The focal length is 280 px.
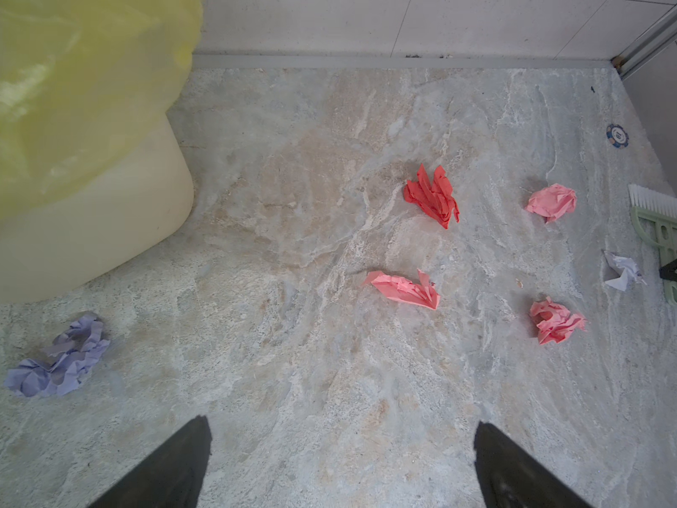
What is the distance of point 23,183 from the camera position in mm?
99

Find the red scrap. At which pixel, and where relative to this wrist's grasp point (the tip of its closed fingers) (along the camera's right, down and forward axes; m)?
(431, 202), offset (0.110, -0.111, 0.245)

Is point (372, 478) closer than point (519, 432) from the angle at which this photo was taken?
Yes

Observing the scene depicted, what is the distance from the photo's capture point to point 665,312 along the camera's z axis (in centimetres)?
37.5

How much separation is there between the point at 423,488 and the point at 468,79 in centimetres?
48.8

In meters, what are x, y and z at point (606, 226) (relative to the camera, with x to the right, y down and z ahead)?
(0.379, -0.036, 0.398)

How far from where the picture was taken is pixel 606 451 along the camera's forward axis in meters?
0.303

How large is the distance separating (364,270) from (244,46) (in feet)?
1.015

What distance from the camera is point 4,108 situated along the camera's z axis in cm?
8.8

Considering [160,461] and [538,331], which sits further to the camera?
[538,331]

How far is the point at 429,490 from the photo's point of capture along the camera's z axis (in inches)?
10.18

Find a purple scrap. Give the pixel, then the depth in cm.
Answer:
[59, 360], 22.4 cm

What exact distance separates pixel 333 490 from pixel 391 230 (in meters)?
0.247

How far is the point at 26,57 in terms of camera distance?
3.38 inches

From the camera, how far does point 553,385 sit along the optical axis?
1.030ft

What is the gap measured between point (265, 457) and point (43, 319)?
0.221 m

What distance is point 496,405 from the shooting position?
295mm

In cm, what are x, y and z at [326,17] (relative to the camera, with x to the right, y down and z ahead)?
(-1.5, -27.5, 37.2)

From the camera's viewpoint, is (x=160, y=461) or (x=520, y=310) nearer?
(x=160, y=461)
